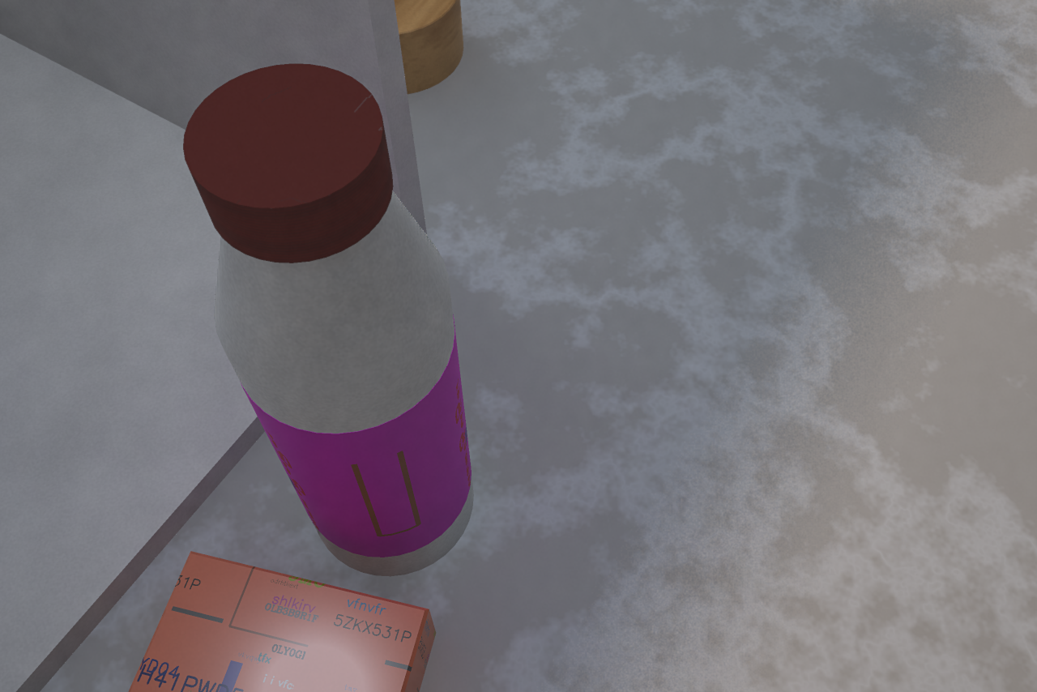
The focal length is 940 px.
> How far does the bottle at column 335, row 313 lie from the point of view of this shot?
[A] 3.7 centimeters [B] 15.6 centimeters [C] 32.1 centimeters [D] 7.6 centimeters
[B] 15.6 centimeters
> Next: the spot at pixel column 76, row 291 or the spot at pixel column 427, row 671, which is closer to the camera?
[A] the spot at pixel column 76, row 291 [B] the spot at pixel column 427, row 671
[B] the spot at pixel column 427, row 671
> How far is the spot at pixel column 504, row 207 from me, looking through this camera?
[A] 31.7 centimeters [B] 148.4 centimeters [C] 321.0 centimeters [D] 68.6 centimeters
[A] 31.7 centimeters
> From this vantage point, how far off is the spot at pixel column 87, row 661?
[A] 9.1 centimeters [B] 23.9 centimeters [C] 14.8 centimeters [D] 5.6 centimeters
[B] 23.9 centimeters
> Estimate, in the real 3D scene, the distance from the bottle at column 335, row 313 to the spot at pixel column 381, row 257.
1.2 centimeters
